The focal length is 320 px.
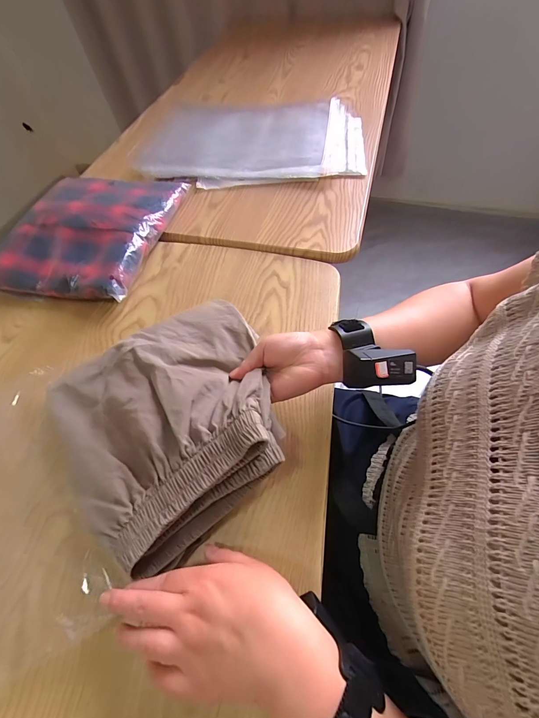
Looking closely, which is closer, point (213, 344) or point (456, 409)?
point (456, 409)

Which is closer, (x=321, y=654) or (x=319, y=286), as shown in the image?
(x=321, y=654)

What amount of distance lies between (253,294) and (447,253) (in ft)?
4.813

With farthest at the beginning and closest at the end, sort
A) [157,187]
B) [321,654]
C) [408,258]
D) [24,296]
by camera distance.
[408,258], [157,187], [24,296], [321,654]

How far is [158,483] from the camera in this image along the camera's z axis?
0.962 feet

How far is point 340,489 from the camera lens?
0.475 meters

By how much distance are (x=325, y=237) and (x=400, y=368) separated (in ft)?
1.037

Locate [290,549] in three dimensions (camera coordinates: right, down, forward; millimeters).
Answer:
(21, 184, 317)

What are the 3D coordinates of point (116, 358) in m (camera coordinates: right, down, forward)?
(-0.178, -0.002, 0.380)

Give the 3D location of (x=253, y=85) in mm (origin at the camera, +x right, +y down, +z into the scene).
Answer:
(-45, -756, 877)

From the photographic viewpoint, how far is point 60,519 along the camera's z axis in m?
0.340

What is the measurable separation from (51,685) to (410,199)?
80.11 inches

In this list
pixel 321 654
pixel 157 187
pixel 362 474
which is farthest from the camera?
pixel 157 187

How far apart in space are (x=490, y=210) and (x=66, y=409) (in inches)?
80.59

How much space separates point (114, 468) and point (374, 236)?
176.4 cm

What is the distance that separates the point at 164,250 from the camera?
0.553 metres

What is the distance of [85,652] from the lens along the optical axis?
0.283m

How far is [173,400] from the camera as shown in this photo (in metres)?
0.314

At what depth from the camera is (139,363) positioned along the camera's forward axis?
359 millimetres

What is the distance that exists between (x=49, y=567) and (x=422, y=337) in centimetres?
43.3

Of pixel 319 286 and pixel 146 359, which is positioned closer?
pixel 146 359

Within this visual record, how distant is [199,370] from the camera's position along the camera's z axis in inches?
13.69

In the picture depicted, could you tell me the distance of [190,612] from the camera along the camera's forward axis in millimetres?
239
